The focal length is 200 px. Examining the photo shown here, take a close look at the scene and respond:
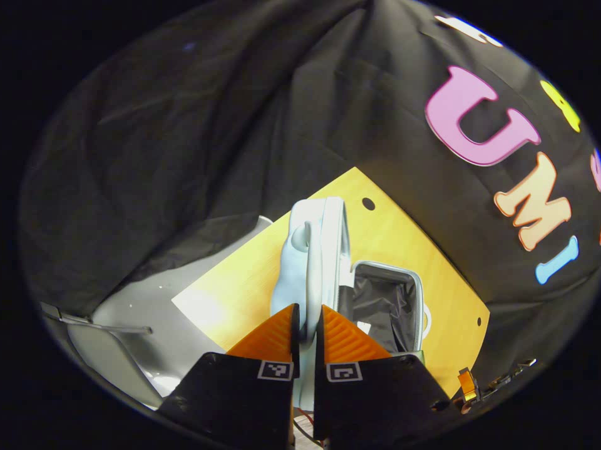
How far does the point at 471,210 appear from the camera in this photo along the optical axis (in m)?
0.45

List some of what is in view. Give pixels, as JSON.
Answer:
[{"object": "lid", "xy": [330, 250]}, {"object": "grey chair", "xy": [106, 350]}]

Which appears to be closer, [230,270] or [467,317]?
[230,270]

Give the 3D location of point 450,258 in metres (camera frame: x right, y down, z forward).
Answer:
(0.597, 0.150, 0.628)

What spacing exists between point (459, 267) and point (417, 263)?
0.27 metres

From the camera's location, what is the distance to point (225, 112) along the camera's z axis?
0.48 meters

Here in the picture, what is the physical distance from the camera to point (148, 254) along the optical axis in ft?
2.23

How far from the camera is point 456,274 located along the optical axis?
24.37 inches

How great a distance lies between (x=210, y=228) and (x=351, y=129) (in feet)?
2.57

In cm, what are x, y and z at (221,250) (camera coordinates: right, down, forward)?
(-45.3, 16.3, 108.2)

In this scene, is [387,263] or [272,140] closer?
[387,263]

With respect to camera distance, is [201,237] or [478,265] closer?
[478,265]

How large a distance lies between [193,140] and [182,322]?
95.1 centimetres

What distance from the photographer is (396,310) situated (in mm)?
435

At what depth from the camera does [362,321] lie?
39.4 cm

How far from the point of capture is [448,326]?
1.538ft

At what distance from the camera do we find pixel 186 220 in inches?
28.64

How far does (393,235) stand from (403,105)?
0.47 meters
